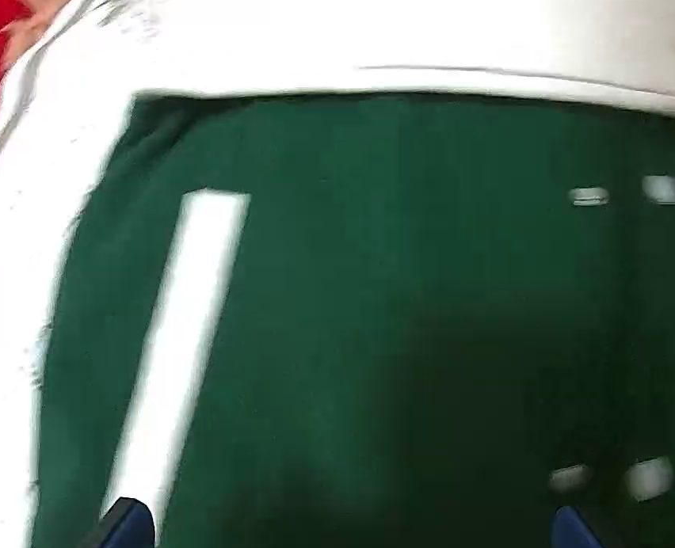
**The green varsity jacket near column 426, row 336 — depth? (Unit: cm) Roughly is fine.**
About 17cm from the camera.

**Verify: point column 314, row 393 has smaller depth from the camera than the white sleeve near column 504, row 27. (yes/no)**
yes

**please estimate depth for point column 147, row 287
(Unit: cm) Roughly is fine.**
Approximately 21cm.

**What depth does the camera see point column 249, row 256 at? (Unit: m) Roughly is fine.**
Estimated at 0.20m.

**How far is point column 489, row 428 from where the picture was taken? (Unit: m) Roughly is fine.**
The depth is 0.16m.

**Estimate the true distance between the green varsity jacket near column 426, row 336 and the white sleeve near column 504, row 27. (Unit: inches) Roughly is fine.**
I get 7in.

